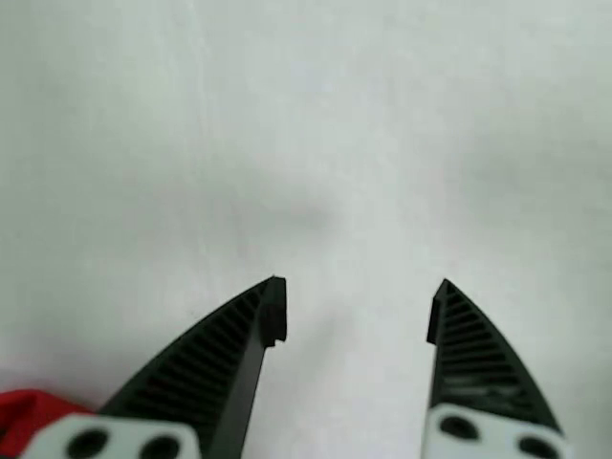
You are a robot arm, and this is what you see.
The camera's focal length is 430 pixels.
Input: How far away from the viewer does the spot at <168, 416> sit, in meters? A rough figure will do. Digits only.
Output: 0.08
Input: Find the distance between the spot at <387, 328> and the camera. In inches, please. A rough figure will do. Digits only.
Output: 7
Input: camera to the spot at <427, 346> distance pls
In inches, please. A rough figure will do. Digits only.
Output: 7
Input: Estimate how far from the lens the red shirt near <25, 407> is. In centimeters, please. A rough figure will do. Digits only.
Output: 18
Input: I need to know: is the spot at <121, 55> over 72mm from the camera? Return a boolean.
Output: true
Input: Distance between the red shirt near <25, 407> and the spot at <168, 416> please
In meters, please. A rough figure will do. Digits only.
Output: 0.14
